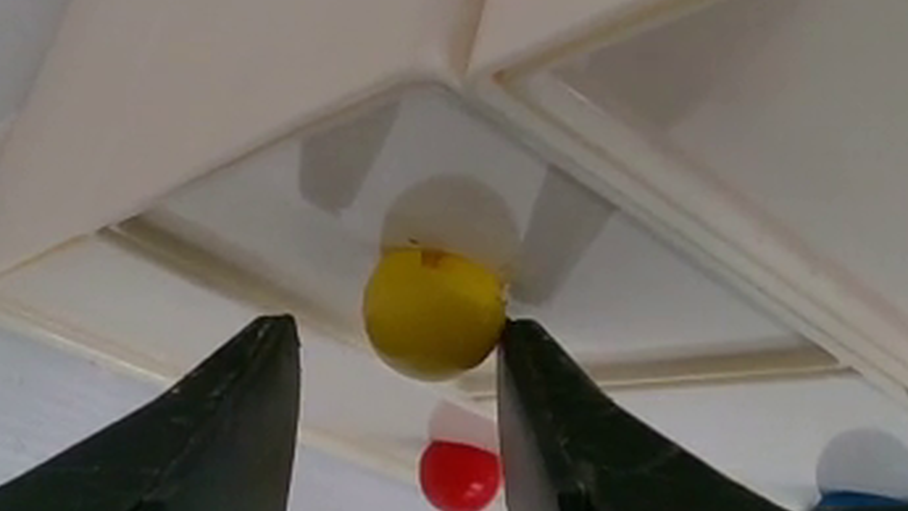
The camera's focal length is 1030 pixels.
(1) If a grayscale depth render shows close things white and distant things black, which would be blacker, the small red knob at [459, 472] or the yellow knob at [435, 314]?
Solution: the small red knob
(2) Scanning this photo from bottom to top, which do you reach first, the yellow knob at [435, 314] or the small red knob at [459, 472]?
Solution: the small red knob
